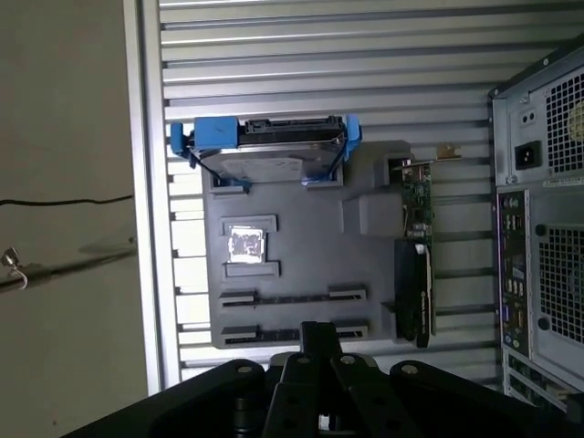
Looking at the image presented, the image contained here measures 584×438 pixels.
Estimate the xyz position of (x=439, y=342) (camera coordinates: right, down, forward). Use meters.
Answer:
(0.157, 0.128, 0.382)

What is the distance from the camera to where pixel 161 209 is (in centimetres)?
37.8

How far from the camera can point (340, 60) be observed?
37.6 cm

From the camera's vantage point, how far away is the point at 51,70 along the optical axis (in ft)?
3.77

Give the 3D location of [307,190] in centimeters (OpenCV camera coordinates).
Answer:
(1.5, -3.3, 36.9)

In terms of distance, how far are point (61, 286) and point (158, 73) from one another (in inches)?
42.53

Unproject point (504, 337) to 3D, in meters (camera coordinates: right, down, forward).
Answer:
(0.216, 0.117, 0.365)

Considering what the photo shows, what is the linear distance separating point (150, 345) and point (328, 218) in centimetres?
23.1

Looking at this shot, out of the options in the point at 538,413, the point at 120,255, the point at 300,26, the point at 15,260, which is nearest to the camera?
the point at 538,413

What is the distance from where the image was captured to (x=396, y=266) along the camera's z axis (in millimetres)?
341

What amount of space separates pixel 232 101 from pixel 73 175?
3.348ft

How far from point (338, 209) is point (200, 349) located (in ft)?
0.68

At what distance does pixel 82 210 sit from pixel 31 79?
17.75 inches

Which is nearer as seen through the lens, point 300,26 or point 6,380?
point 300,26

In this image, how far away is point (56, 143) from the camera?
1.16m

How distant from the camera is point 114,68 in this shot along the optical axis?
45.22 inches

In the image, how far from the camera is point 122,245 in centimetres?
116.8

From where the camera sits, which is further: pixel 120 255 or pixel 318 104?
pixel 120 255

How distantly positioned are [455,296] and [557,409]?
0.12 metres

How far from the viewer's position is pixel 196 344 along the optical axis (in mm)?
381

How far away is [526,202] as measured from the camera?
325 millimetres

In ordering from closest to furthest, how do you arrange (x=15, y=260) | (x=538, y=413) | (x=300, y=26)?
1. (x=538, y=413)
2. (x=300, y=26)
3. (x=15, y=260)

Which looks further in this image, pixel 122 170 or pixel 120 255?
pixel 122 170
